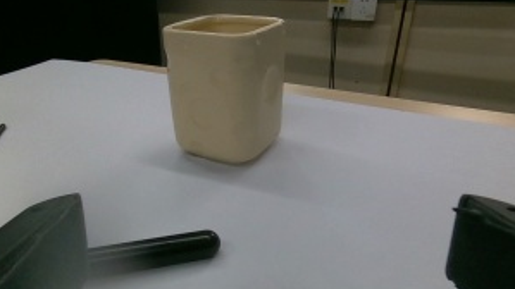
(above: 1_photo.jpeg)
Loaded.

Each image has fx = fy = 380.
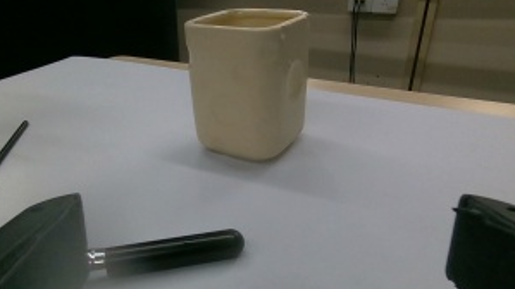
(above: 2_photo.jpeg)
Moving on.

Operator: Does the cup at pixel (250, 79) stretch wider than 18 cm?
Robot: No.
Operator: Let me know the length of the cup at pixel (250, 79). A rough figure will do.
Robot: 13 cm.
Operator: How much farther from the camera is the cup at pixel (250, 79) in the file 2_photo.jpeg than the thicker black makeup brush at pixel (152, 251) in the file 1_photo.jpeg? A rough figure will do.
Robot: 5 cm.
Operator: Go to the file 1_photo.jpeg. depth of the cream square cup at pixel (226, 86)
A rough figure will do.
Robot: 28 cm.
